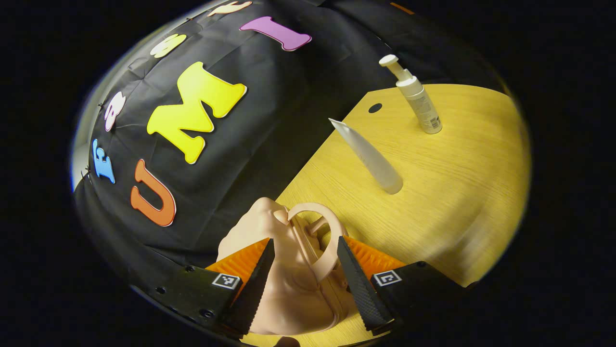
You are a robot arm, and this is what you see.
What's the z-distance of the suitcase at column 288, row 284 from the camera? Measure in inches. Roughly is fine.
About 4 in
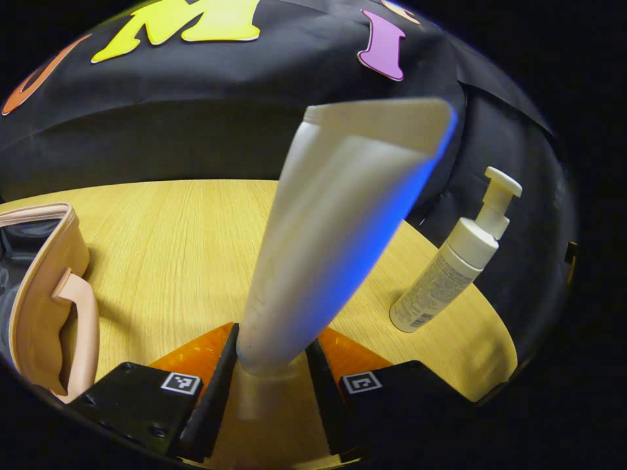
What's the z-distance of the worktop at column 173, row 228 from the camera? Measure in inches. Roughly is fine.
About 8 in
